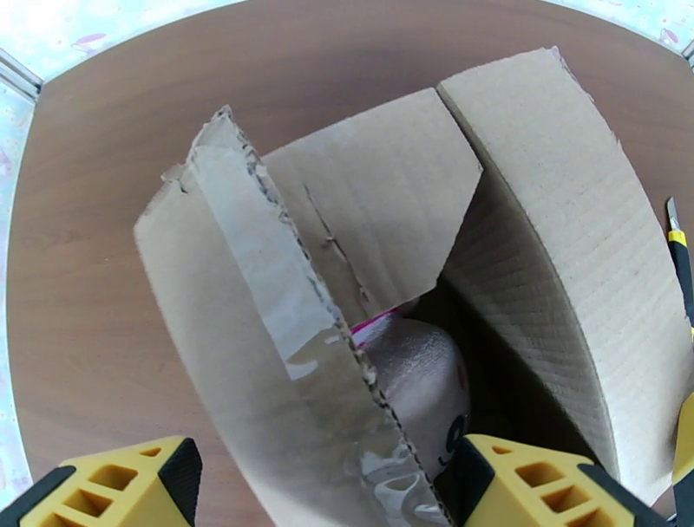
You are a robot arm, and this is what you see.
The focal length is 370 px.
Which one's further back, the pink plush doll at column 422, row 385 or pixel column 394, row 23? pixel column 394, row 23
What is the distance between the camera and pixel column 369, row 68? ~300 millimetres
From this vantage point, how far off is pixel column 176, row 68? ~324 millimetres
